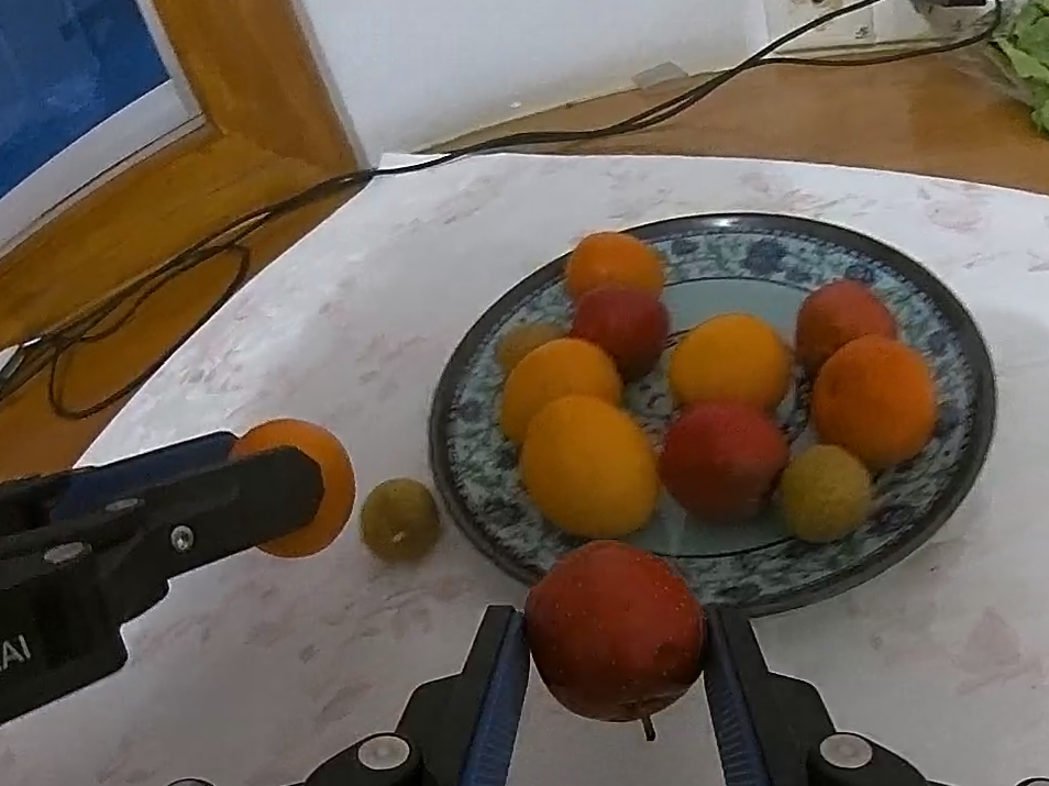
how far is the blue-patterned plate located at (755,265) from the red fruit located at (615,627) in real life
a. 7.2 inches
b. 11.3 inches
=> a
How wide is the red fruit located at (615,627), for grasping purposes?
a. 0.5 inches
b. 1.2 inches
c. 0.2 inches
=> b
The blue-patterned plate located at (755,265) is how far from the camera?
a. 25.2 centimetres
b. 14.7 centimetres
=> a
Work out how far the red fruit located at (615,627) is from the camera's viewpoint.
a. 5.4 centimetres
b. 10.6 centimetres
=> b
